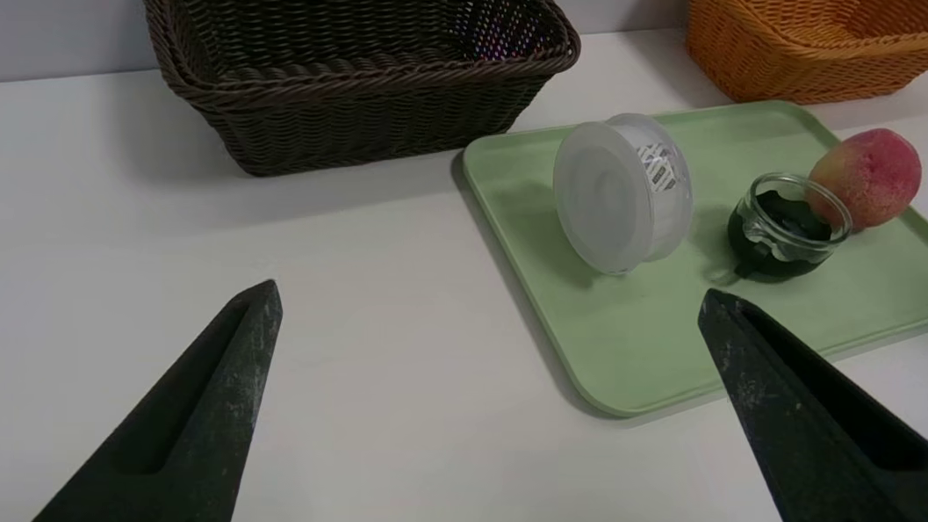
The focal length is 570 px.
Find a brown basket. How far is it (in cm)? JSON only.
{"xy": [334, 82], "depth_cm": 35.7}
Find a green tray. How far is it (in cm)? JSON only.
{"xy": [896, 282], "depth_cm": 45.2}
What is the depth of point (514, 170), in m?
0.48
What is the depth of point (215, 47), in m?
0.48
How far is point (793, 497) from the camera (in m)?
0.09
